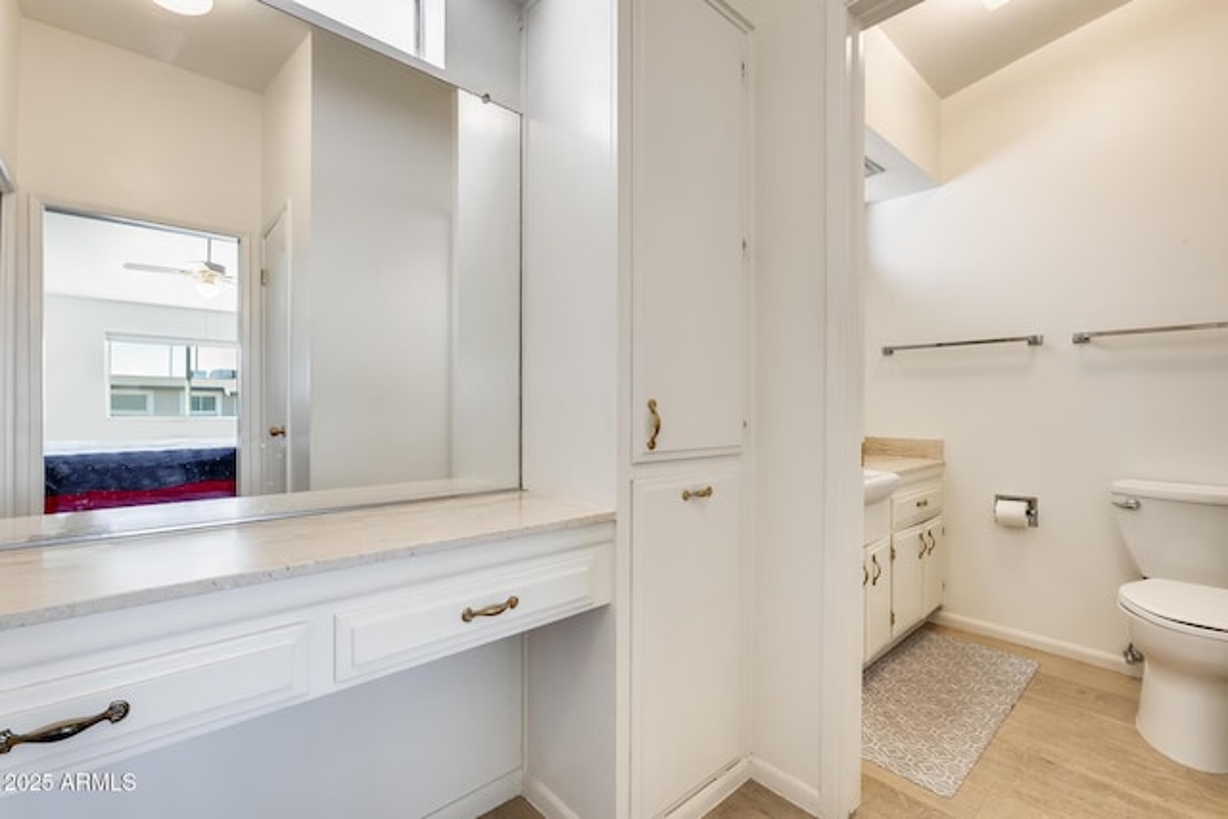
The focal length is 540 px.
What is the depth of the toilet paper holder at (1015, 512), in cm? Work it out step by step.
Opposite edges: (993, 511), (1038, 511)
Physical span ~ 19.9 cm
Span in pixels = 1038 - 993 = 45 px
Depth = focal length * physical span / span in pixels = 540 * 19.9 / 45 = 238.8 cm
